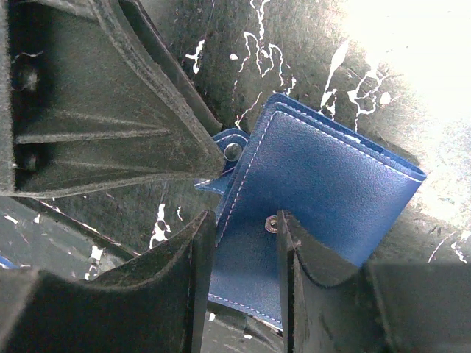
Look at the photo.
Operator: left/right distance from the fingertips to the stud seen at column 271, row 223
Tell me briefly.
Robot: Should be 0.012 meters right.
